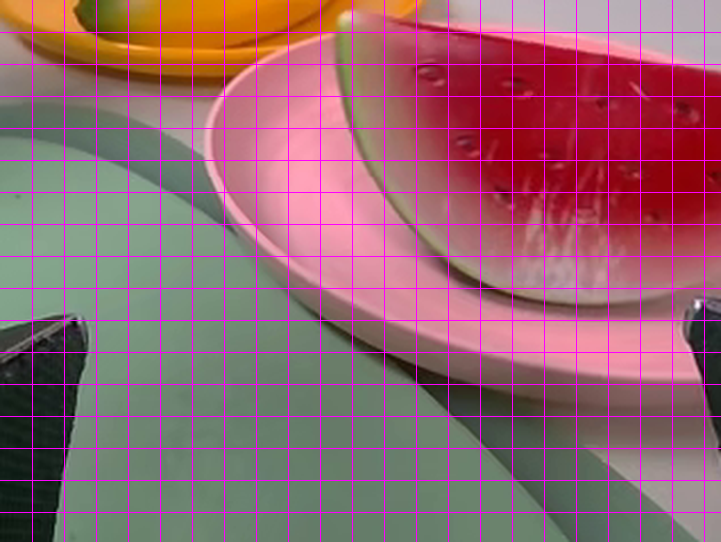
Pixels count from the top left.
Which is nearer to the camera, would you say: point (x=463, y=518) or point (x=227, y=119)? point (x=463, y=518)
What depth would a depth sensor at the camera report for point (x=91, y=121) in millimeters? ~313 mm
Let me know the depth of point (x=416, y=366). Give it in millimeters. ~226 mm
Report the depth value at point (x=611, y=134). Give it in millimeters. ~234 mm
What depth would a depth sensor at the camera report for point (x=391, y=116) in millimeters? ~239 mm
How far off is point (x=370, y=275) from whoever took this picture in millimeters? ~253 mm
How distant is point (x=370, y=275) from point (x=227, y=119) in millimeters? ~69 mm
